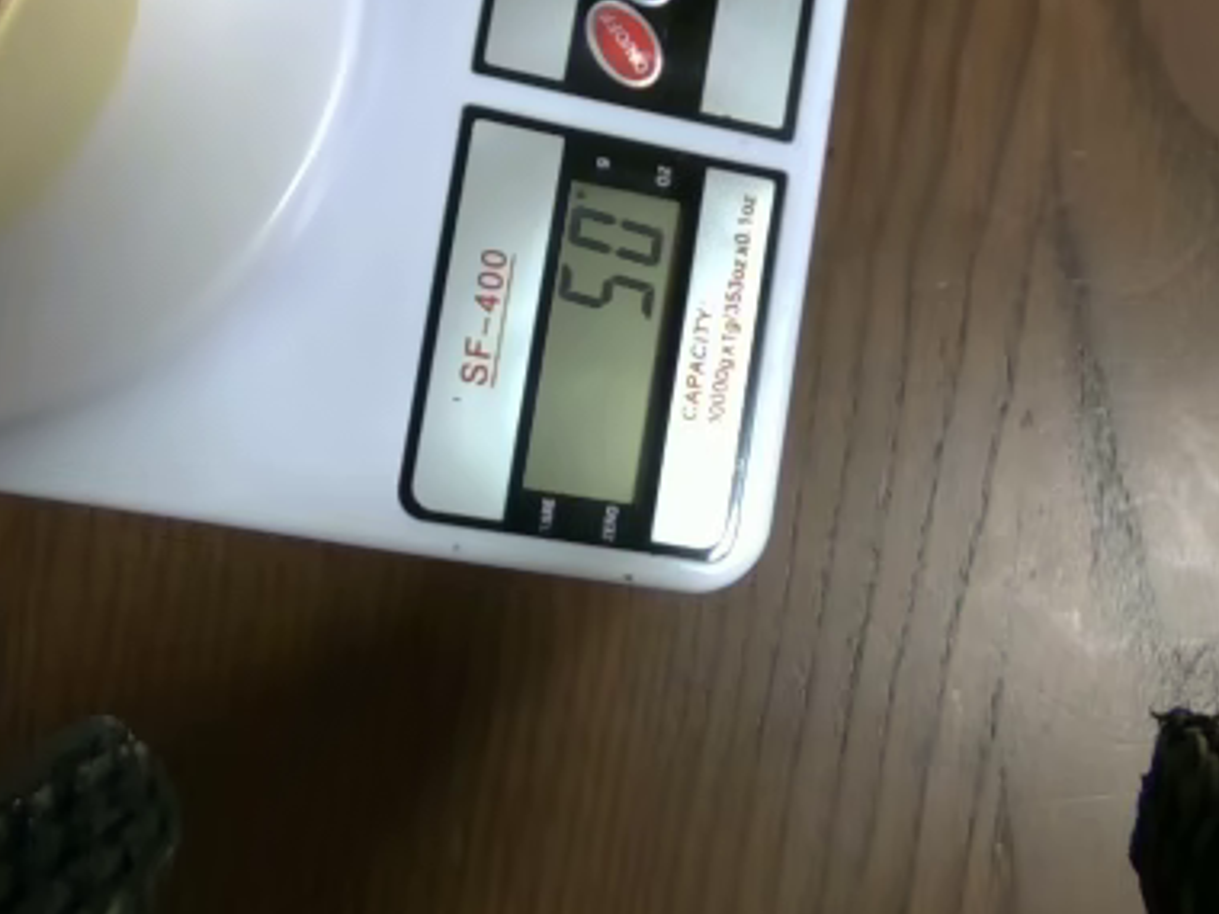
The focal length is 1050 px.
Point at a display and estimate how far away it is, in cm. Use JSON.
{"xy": [614, 264], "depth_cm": 17.5}
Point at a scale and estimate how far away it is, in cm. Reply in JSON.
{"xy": [380, 309], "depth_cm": 16.6}
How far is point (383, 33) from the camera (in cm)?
16.9
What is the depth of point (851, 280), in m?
0.200
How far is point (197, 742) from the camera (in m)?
0.184
